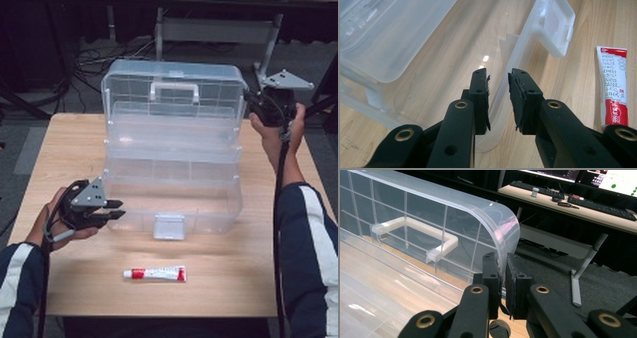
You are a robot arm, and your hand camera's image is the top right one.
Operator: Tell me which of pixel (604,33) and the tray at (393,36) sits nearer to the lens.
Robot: Of the tray at (393,36) and pixel (604,33), the one nearer the lens is pixel (604,33).
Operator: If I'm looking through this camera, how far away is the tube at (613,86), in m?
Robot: The tube at (613,86) appears at a camera distance of 0.172 meters.
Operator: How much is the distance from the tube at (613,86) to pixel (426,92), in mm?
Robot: The distance from the tube at (613,86) to pixel (426,92) is 243 millimeters.
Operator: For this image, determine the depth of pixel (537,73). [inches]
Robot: Looking through the camera, pixel (537,73) is about 8.4 inches away.
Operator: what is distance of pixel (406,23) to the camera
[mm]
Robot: The estimated depth of pixel (406,23) from the camera is 304 millimeters.
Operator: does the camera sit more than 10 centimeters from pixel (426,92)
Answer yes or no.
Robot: Yes
